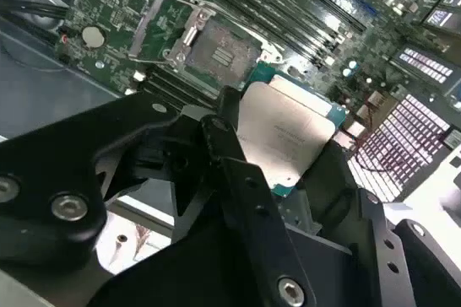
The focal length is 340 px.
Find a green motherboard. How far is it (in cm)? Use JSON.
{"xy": [176, 22], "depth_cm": 32.0}
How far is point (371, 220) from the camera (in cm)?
10.1
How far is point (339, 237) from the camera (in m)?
0.109
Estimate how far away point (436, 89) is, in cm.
26.2
